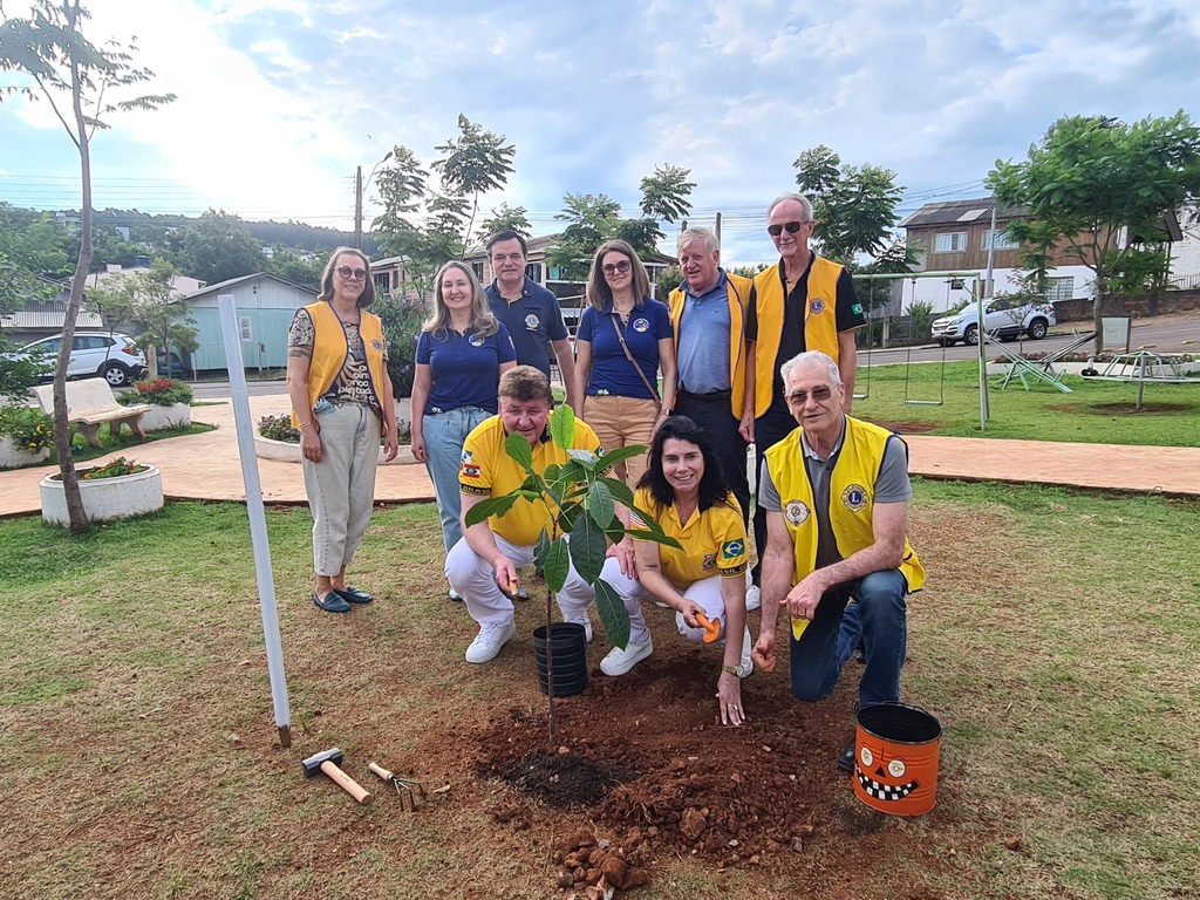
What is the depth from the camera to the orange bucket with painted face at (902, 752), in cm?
202.3
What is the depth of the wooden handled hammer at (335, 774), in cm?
228.3
